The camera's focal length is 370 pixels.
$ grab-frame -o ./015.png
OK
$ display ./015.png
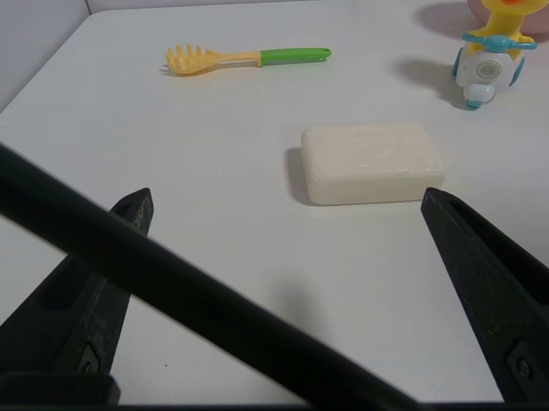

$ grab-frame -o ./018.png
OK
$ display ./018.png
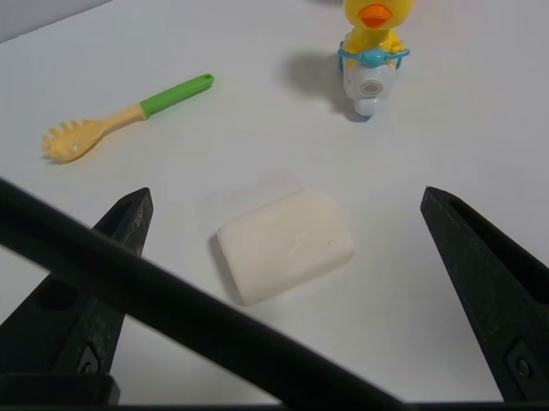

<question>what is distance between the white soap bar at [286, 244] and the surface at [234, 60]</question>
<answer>The surface at [234, 60] lies at a distance from the white soap bar at [286, 244] of about 0.225 metres.</answer>
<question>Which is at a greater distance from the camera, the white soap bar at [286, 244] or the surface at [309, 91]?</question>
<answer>Out of the white soap bar at [286, 244] and the surface at [309, 91], the one further from the camera is the surface at [309, 91].</answer>
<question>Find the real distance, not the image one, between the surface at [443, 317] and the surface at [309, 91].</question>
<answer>The segment joining the surface at [443, 317] and the surface at [309, 91] has a length of 0.224 metres.</answer>
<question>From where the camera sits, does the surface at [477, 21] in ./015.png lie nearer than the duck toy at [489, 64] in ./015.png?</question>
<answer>No</answer>
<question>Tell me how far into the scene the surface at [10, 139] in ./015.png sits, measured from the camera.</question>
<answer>The camera depth at the surface at [10, 139] in ./015.png is 0.307 metres.</answer>
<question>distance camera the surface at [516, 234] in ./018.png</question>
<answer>The photo places the surface at [516, 234] in ./018.png at a depth of 0.266 metres.</answer>
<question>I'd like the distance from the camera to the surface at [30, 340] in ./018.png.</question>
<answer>Along the camera's viewing axis, the surface at [30, 340] in ./018.png is 0.064 metres out.</answer>
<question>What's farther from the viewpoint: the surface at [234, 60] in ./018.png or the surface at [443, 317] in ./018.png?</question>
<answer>From the camera's viewpoint, the farther of the surface at [234, 60] in ./018.png and the surface at [443, 317] in ./018.png is the surface at [234, 60] in ./018.png.</answer>
